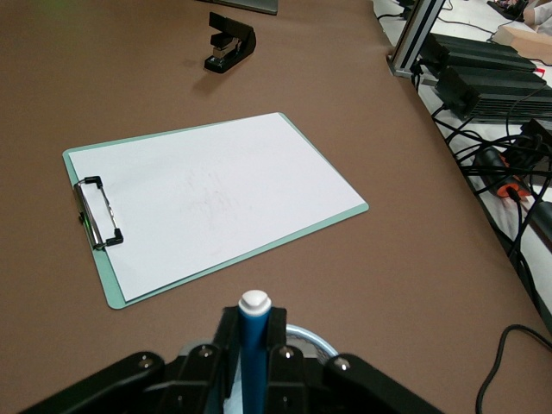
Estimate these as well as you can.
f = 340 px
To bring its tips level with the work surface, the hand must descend 5.0 inches.
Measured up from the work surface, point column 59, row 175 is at 0.0 inches.
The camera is 11.3 inches above the work surface.
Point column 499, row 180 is 0.8 inches above the work surface.
